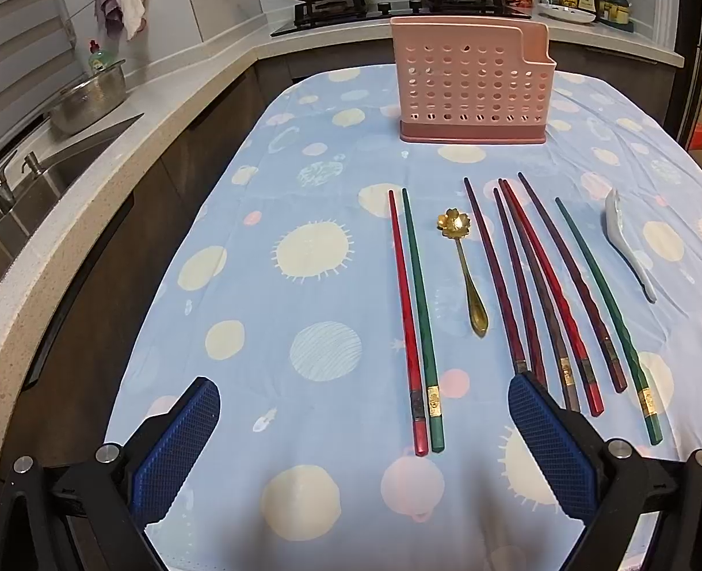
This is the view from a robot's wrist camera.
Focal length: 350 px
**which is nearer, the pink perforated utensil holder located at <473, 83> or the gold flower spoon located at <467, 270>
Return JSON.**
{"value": "gold flower spoon"}

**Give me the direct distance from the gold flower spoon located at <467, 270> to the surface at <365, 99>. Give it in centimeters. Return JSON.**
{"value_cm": 36}

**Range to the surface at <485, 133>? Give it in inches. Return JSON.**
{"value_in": 14}

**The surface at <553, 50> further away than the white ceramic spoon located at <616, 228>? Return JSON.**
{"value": true}

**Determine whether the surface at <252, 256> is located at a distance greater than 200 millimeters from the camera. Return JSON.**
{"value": true}

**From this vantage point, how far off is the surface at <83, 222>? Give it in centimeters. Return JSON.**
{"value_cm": 32}

